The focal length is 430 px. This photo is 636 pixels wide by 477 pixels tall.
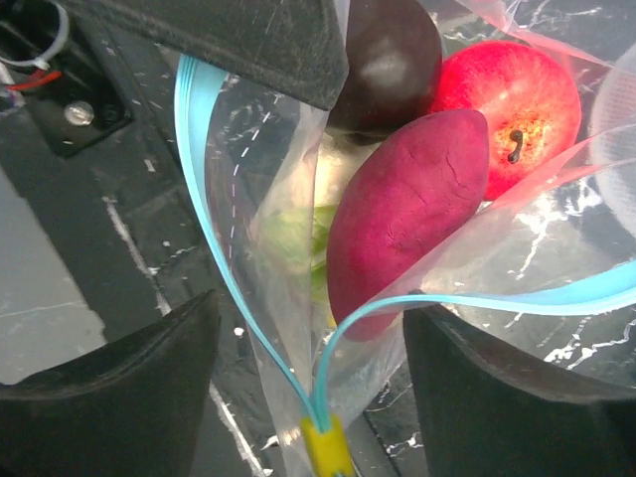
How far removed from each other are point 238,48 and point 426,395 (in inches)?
3.93

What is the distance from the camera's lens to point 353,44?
0.565 ft

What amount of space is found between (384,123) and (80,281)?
0.912ft

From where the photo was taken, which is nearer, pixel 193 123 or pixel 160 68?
pixel 193 123

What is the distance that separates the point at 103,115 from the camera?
1.123ft

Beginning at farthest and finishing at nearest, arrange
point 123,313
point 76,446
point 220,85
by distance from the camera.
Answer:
point 123,313 > point 220,85 > point 76,446

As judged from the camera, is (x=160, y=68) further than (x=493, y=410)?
Yes

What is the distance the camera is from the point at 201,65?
92 mm

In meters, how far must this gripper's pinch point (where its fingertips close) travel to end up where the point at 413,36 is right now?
0.115

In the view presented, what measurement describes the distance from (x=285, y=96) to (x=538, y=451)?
0.094 metres

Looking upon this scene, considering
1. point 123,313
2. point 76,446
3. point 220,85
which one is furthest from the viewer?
point 123,313

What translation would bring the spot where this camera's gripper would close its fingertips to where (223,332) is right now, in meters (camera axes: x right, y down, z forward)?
(-0.072, 0.054, 0.191)

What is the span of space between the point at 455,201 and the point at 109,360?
120mm

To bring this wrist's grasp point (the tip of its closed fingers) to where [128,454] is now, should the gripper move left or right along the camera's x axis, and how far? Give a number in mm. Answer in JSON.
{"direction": "left", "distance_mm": 32}

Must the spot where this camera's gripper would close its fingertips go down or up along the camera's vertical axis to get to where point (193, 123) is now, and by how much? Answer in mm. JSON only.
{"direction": "up", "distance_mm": 47}

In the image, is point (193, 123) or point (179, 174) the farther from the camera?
point (179, 174)

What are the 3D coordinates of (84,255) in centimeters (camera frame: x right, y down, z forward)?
(-18.5, 1.4, 34.0)

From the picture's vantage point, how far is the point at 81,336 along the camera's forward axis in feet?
1.106

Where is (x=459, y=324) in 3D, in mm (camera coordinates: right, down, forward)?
(36, 22, 110)

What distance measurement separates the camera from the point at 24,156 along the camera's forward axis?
1.124 feet

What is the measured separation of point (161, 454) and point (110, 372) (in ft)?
0.094

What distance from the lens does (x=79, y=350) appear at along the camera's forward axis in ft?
1.104

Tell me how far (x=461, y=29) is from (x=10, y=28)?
1.088ft

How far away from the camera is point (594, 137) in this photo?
341 millimetres

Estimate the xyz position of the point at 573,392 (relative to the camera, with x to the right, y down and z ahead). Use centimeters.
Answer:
(3.9, 2.3, 6.5)

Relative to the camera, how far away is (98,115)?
342 mm

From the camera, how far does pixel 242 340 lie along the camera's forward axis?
0.340 meters
